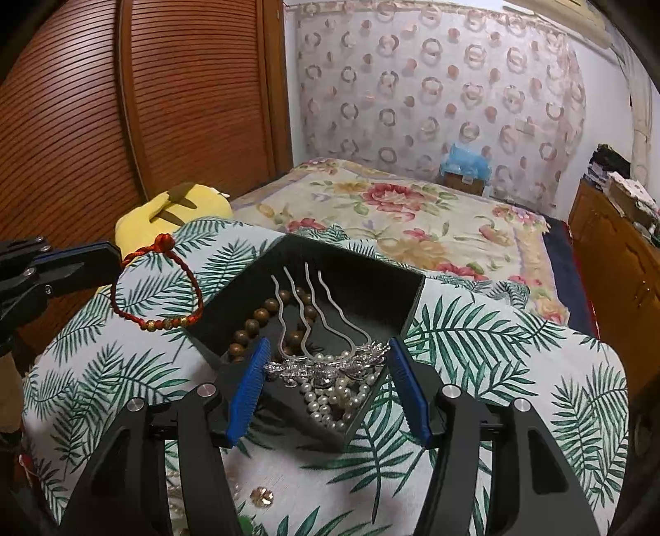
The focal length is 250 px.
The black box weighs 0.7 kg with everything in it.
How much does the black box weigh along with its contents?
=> 0.7 kg
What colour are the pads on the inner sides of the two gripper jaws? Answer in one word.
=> Blue
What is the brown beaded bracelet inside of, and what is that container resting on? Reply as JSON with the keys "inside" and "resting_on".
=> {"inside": "black box", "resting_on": "leaf-print cloth"}
Depth order question: does the palm-print cloth at (x=516, y=351) come after the point at (x=234, y=208) going away from the camera?
=> No
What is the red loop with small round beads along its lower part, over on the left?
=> It is a red cord bracelet with beads.
